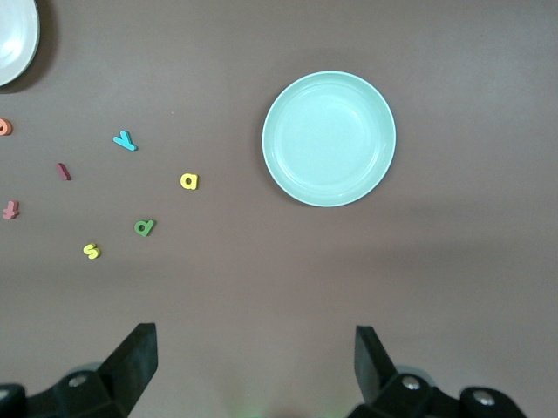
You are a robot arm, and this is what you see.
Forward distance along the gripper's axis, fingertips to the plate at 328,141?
approximately 374 millimeters
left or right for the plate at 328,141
right
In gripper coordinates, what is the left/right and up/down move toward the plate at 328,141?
right by 87 millimeters / up by 124 millimeters
